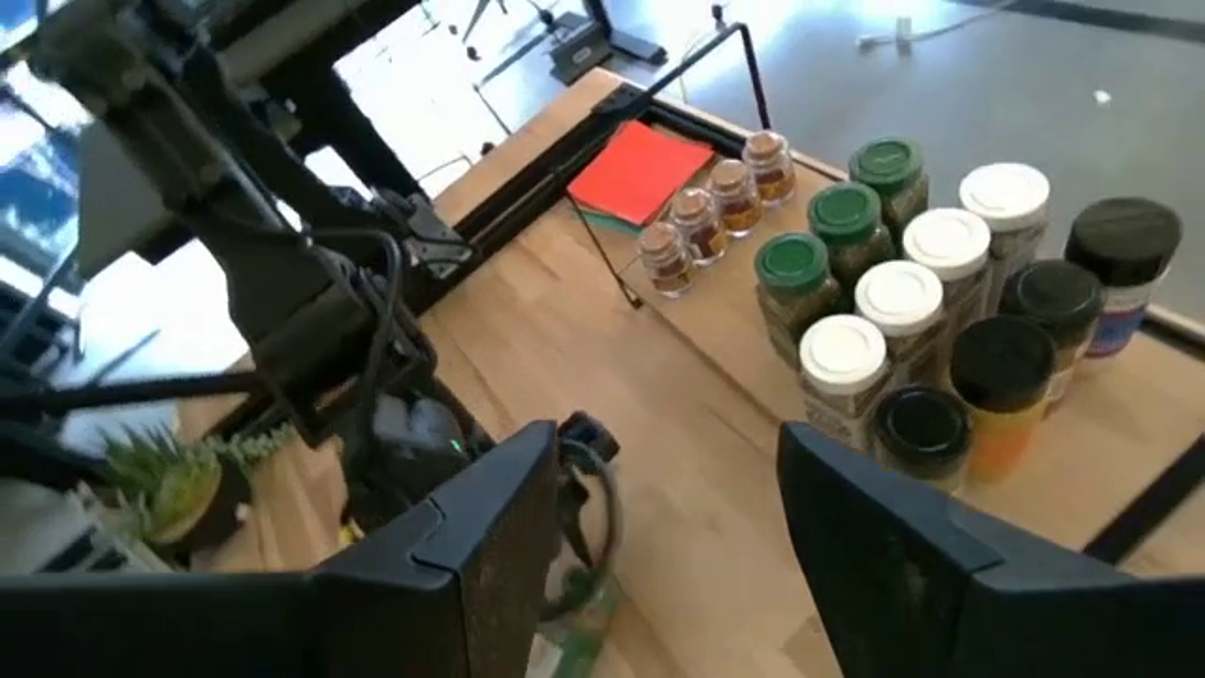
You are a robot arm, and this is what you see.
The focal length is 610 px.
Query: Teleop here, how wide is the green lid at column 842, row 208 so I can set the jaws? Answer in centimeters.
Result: roughly 4.3 centimeters
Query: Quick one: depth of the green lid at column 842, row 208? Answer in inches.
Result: About 15.2 inches.
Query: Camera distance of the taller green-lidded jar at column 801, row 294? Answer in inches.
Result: Around 14.8 inches.
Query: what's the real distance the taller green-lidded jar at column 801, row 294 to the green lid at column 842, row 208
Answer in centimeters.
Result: Estimated: 6.3 centimeters.
